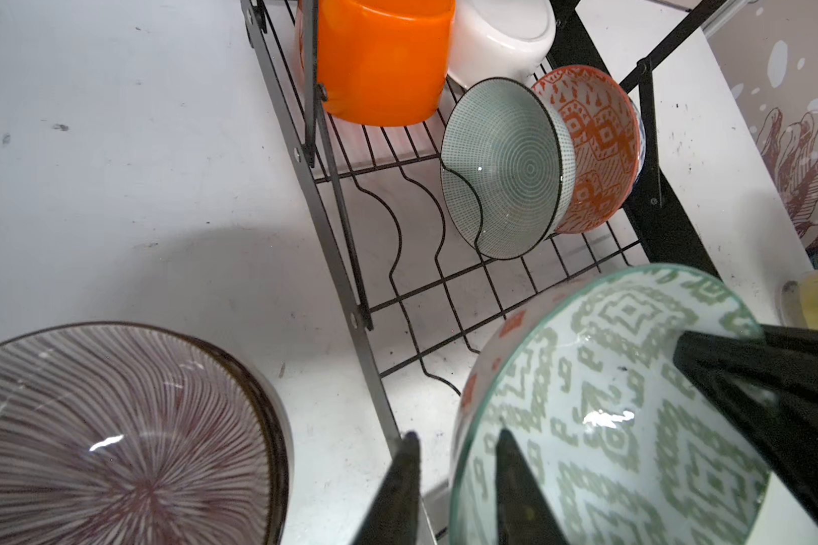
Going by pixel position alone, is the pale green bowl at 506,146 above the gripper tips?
Yes.
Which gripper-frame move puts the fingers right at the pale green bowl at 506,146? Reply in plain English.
It's 3.9 cm right, 4.2 cm up and 18.5 cm forward.
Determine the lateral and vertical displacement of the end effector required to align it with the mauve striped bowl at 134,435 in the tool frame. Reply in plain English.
To center the mauve striped bowl at 134,435 on the tool axis, the gripper moves 13.2 cm left and 3.9 cm down.
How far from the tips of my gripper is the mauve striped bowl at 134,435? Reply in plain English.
Close to 14.2 cm.
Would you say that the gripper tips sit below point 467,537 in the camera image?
No.
